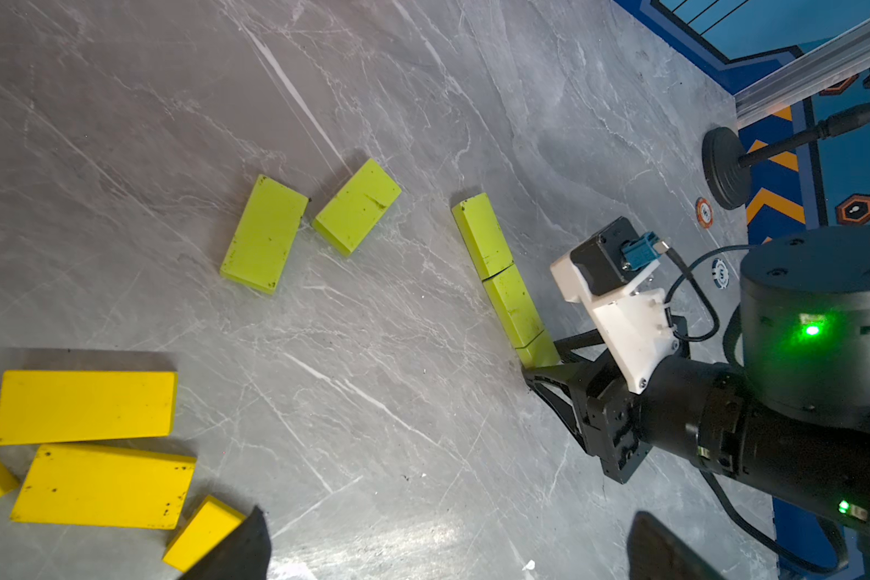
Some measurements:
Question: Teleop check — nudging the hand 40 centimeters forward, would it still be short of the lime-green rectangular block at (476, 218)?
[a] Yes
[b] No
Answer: b

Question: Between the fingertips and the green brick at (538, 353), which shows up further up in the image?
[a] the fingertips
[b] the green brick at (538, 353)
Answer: b

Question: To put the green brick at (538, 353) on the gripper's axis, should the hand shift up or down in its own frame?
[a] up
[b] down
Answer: b

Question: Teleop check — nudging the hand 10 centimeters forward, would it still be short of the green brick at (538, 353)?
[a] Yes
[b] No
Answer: a

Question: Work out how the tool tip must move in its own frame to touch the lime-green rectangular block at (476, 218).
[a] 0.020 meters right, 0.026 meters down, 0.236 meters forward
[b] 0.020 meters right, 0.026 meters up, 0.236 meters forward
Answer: b

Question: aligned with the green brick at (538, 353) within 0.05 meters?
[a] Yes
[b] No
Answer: b

